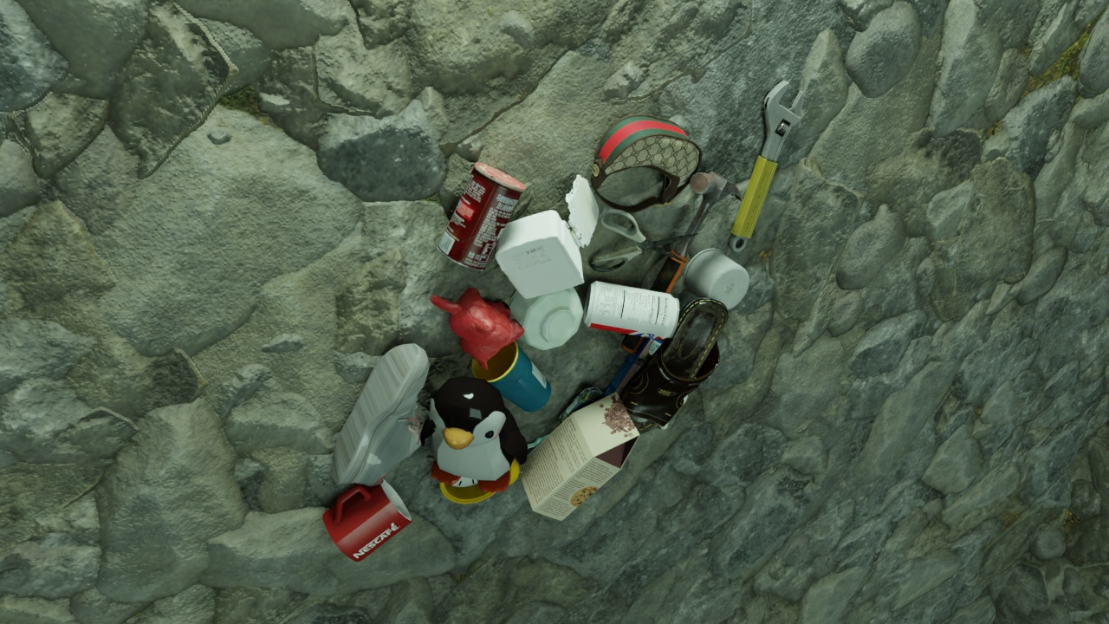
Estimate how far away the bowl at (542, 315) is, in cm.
115.8
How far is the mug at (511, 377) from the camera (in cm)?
117.7
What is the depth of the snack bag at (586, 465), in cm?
127.3
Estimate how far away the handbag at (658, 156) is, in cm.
112.0
